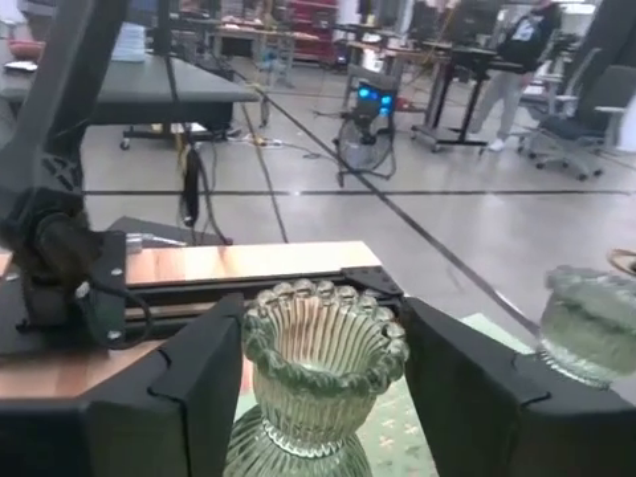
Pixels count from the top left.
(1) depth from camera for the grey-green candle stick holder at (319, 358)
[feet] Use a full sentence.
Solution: The camera's distance to the grey-green candle stick holder at (319, 358) comes out to 0.4 feet.
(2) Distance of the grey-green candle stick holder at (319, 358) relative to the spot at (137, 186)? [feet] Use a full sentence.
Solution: distance from the spot at (137, 186) to the grey-green candle stick holder at (319, 358) is roughly 9.7 feet
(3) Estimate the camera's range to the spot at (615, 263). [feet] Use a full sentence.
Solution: From the viewpoint of this photo, the spot at (615, 263) is 9.6 feet away.
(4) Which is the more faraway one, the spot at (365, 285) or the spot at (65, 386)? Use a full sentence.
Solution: From the camera's viewpoint, the farther of the spot at (365, 285) and the spot at (65, 386) is the spot at (365, 285).
